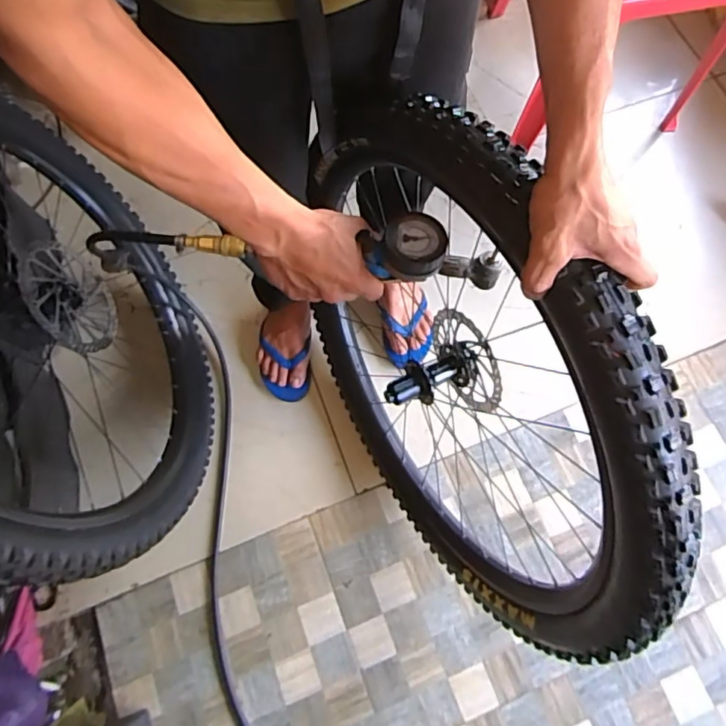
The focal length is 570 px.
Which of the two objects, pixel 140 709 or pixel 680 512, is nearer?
pixel 680 512

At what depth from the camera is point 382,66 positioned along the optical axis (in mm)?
590

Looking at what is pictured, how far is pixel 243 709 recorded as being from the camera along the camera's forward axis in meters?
1.028

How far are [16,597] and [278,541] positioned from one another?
0.443 m

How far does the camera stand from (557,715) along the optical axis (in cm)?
101.6

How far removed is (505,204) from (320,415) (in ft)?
2.431

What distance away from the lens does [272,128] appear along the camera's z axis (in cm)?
61.5

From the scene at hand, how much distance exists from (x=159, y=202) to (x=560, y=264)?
982mm

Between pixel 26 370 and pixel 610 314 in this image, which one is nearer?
pixel 610 314

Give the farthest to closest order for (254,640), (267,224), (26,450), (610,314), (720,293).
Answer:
(720,293) > (254,640) > (26,450) > (267,224) > (610,314)

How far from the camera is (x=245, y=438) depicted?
44.31 inches

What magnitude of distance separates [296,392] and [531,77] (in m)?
0.922

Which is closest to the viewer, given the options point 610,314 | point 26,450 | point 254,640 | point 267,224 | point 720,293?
point 610,314

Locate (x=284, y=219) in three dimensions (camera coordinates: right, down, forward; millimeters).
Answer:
(-69, -128, 487)

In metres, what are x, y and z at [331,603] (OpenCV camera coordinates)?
(-0.054, 0.410, 1.061)

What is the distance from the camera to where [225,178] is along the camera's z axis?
0.431 meters

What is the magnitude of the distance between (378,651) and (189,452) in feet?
1.540

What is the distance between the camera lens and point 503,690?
1023 mm

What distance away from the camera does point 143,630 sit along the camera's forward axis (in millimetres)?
1055

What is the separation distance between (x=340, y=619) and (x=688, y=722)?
1.935 feet

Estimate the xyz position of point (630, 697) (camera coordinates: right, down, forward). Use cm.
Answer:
(44.2, 54.1, 101.1)

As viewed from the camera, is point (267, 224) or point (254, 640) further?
point (254, 640)

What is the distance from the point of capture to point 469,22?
556mm
